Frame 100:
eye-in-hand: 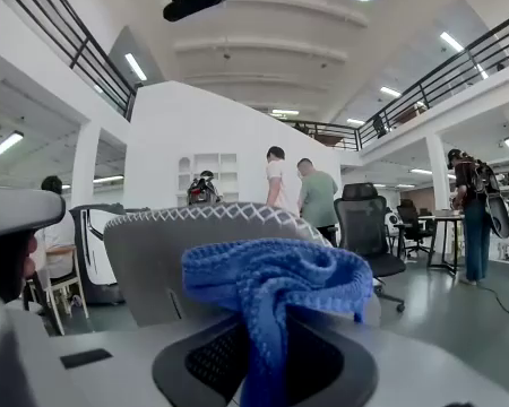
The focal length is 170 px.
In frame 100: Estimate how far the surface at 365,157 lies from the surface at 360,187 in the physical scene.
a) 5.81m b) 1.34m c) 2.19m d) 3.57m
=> d
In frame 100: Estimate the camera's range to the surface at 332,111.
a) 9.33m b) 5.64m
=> b
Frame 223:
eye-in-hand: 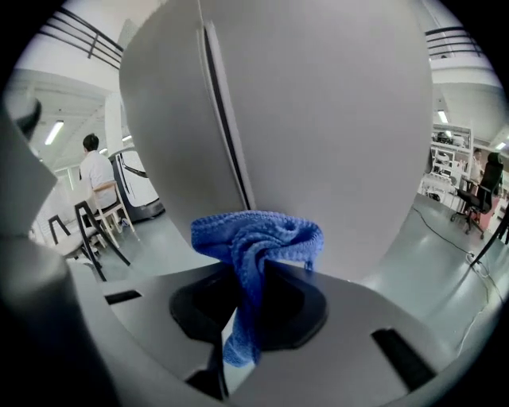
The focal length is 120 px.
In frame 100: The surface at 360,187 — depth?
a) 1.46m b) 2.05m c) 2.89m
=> a
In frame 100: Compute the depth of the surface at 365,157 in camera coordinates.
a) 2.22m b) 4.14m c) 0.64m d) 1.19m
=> b
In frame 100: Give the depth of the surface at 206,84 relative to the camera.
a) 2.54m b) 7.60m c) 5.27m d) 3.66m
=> c
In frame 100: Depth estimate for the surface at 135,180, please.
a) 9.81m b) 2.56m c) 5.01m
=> b
